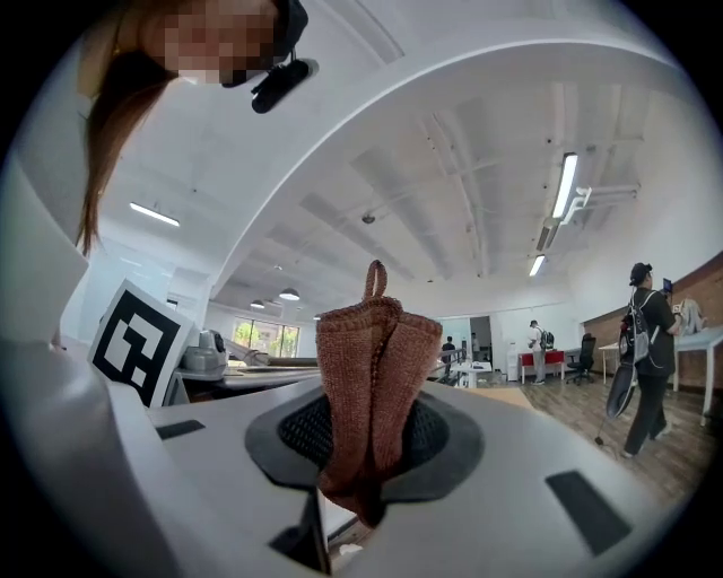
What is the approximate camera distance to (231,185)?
2555 mm

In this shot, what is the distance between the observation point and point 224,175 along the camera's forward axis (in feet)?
7.60

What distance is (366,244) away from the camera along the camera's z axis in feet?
14.91

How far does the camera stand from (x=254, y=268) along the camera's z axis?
5.78 metres

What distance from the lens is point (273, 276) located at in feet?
20.98

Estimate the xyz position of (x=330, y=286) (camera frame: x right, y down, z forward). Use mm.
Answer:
(-1533, -278, 7345)

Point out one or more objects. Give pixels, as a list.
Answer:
- bunched brown cloth (373, 351)

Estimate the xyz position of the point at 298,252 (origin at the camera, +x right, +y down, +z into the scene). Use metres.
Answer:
(-1.994, -1.204, 4.839)

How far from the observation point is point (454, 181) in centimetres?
226.4

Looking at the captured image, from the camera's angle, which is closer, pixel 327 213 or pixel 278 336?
pixel 327 213

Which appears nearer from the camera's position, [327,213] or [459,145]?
[459,145]

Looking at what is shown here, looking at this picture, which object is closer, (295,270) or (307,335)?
(295,270)

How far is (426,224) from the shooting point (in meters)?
3.42

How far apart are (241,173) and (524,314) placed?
25.645 feet

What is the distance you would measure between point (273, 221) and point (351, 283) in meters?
5.55

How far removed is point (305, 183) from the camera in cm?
113.0

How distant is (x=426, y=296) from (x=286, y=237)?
5.35 metres

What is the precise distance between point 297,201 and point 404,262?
4.53 meters
